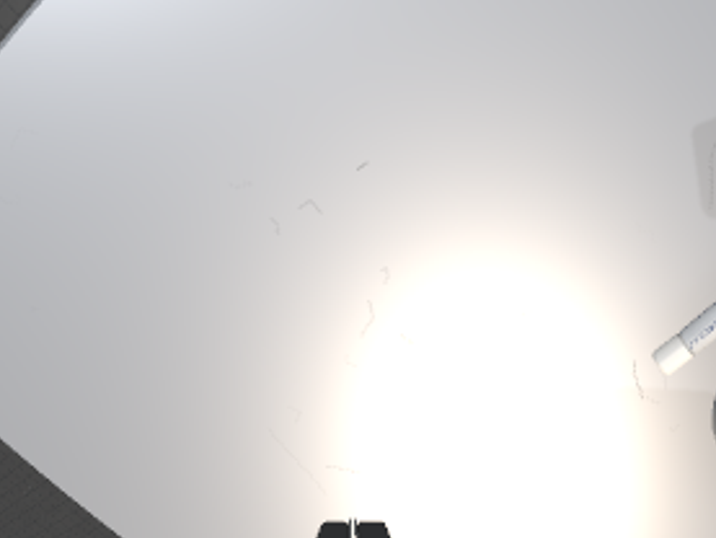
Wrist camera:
Camera-to-point (321, 14) range, in inches? Answer in JSON.
Answer: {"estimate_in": 5.9}
Camera-to-point (76, 378) range, in inches? Answer in JSON.
Answer: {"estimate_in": 8.1}
Camera-to-point (29, 477) range, in inches? Answer in JSON.
Answer: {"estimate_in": 60.5}
Camera-to-point (205, 45) range, in inches? Answer in JSON.
Answer: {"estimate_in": 6.1}
Camera-to-point (502, 164) range, in inches? Answer in JSON.
Answer: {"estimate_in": 6.5}
Camera-to-point (461, 459) range, in inches? Answer in JSON.
Answer: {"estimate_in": 8.3}
What distance is there between point (321, 14) and point (461, 459), in inches? Answer in JSON.
Answer: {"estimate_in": 5.5}
